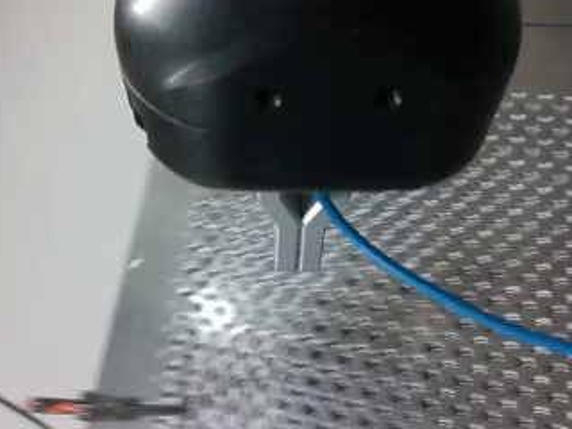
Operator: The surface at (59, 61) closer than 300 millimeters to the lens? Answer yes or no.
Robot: No
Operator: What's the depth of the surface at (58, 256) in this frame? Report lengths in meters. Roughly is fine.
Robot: I'd say 0.48 meters.
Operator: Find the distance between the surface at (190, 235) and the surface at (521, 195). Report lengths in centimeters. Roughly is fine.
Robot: approx 26 centimeters
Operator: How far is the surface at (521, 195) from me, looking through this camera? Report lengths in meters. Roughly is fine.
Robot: About 0.42 meters from the camera.
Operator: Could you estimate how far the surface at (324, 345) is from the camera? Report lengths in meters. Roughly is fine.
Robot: 0.41 meters or so.
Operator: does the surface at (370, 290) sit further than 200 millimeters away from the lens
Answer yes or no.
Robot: Yes
